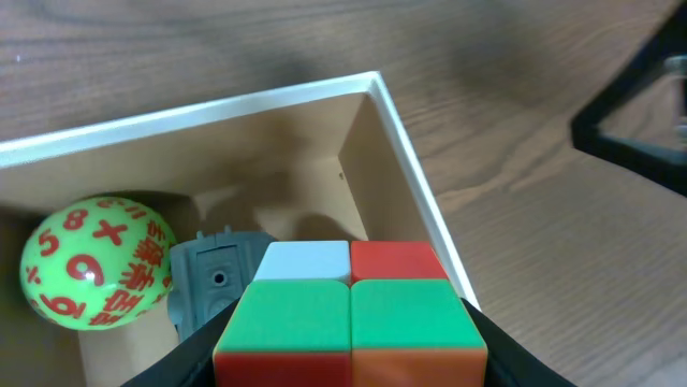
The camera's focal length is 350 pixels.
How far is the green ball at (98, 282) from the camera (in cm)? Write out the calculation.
Actual span ~ 6.0 cm
Edge pixels: (98, 198), (98, 329)
Span in pixels = 329 - 198 = 131 px
Depth = focal length * actual span / span in pixels = 350 * 6.0 / 131 = 16.0 cm
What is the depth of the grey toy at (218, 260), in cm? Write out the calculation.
Actual span ~ 4.8 cm
Edge pixels: (168, 301), (255, 232)
Span in pixels = sqrt((255 - 168)**2 + (301 - 232)**2) = 111 px
Depth = focal length * actual span / span in pixels = 350 * 4.8 / 111 = 15.1 cm
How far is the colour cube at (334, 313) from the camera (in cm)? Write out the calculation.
Actual span ~ 4.8 cm
Edge pixels: (234, 313), (467, 313)
Span in pixels = 467 - 234 = 233 px
Depth = focal length * actual span / span in pixels = 350 * 4.8 / 233 = 7.2 cm
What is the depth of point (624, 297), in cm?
27.3
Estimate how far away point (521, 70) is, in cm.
32.2
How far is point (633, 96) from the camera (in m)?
0.136
